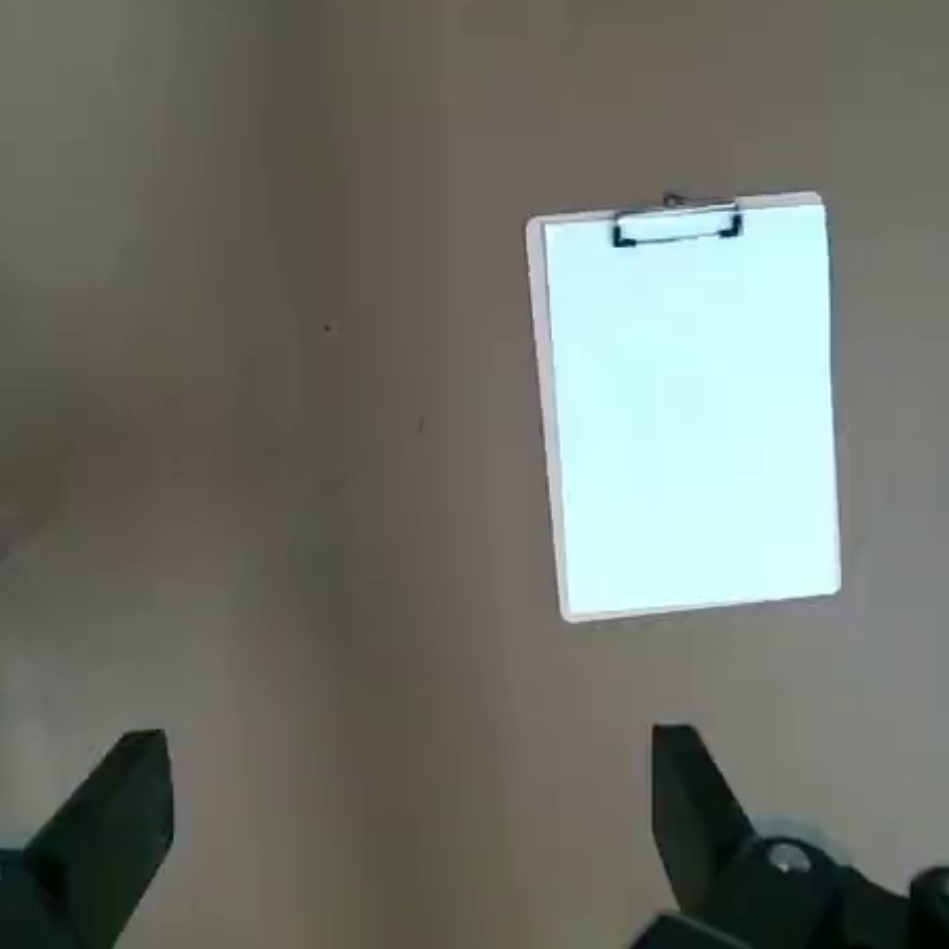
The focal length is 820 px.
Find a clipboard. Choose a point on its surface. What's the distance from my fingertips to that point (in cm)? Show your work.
Where the fingertips would meet: at (418, 732), depth: about 15.6 cm
Clipboard: at (692, 406), depth: about 61.4 cm
Ahead = object depth - fingertip depth = 61.4 - 15.6 = 45.8 cm
Right of the fingertips: about 18.0 cm
Down from the fingertips: about -8.4 cm
Distance = sqrt(ahead^2 + right^2 + down^2) = sqrt(45.8^2 + 18.0^2 + (-8.4)^2) = 49.9 cm
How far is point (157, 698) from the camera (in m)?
0.633
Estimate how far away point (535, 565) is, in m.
0.629
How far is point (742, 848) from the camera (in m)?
0.100
